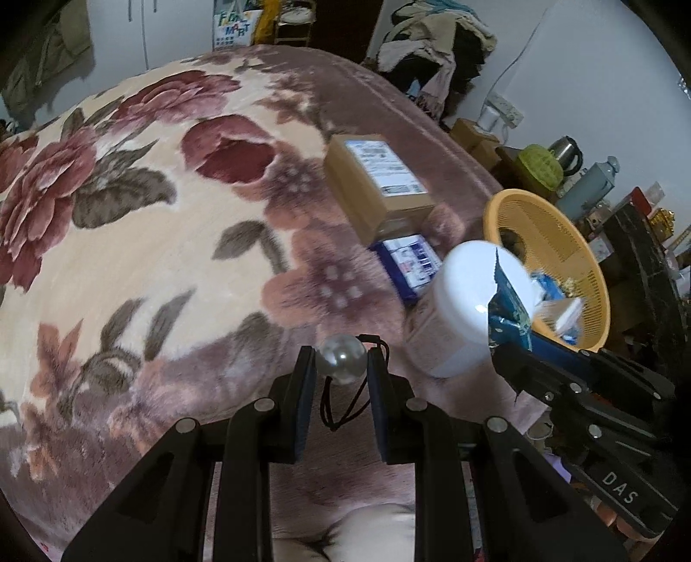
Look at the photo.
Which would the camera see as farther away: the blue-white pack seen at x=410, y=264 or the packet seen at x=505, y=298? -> the blue-white pack
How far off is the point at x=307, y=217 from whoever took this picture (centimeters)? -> approximately 36.4 centimeters
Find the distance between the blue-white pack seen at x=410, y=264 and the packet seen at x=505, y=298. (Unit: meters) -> approximately 0.236 meters
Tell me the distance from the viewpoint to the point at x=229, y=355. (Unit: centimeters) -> approximately 26.9 centimeters
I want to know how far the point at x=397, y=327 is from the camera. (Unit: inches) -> approximately 12.6 inches
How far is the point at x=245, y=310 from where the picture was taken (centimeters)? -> approximately 29.1 centimeters
